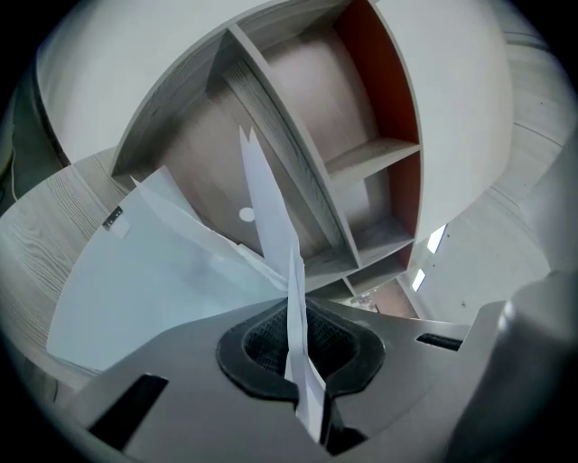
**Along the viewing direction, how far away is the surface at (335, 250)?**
50.8cm.

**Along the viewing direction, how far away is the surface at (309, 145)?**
18.2cm.

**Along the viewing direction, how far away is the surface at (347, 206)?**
41.3cm.

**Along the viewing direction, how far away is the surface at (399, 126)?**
19.9cm.

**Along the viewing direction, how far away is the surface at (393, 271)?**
54.6cm.

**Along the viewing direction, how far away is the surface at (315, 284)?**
45.9cm.

